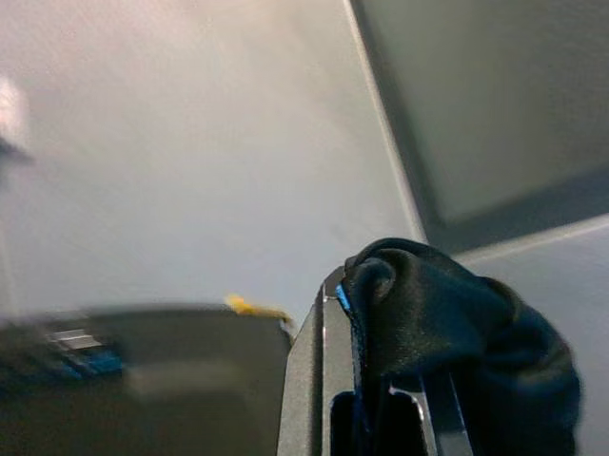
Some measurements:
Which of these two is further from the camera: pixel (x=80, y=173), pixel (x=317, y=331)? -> It would be pixel (x=80, y=173).
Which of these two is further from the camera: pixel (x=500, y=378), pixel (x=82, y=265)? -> It would be pixel (x=82, y=265).
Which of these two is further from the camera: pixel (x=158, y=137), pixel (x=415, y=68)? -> It would be pixel (x=415, y=68).
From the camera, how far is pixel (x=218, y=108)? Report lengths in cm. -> It's about 56.9 centimeters away.
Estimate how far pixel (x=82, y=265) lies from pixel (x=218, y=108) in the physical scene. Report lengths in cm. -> About 28.9 centimeters apart.
